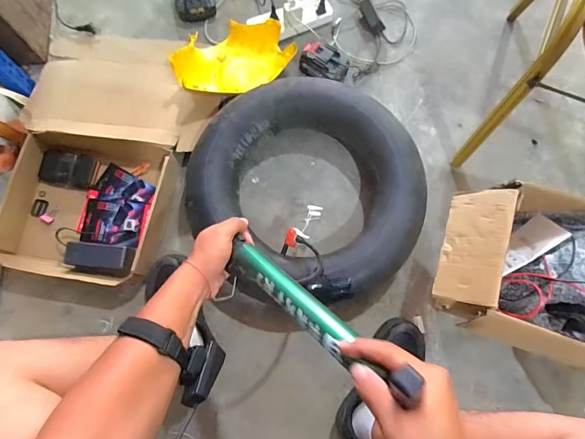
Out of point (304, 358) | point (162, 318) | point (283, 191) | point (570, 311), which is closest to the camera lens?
point (162, 318)

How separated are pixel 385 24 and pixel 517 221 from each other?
0.613 metres

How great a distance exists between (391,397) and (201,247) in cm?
29.3

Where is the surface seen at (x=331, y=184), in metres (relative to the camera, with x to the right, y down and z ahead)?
(0.093, -0.082, 0.856)

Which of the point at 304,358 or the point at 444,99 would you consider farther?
the point at 444,99

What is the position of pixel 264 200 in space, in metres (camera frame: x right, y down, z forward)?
(-0.063, -0.045, 0.854)

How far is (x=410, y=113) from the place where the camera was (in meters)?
0.911

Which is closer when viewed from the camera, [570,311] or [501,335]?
[570,311]

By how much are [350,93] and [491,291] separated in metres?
0.478

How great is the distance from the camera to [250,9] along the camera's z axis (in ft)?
3.322

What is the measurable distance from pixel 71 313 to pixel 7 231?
22.0 centimetres

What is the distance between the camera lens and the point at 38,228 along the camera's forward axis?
2.724ft

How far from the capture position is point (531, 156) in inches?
34.69

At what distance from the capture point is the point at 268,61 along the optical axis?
0.929m

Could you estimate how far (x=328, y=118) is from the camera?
79.3 cm

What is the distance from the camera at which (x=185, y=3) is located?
0.944 m

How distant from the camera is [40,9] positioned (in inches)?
35.61

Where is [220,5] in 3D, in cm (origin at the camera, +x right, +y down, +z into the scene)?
(-19.1, -57.5, 99.4)

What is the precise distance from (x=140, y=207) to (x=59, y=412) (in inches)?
22.79

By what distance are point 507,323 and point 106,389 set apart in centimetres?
77.2

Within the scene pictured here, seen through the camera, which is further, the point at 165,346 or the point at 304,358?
the point at 304,358

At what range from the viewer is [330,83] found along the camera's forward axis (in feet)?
2.602

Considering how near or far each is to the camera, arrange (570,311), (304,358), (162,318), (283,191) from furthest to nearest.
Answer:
(283,191) > (304,358) > (570,311) > (162,318)
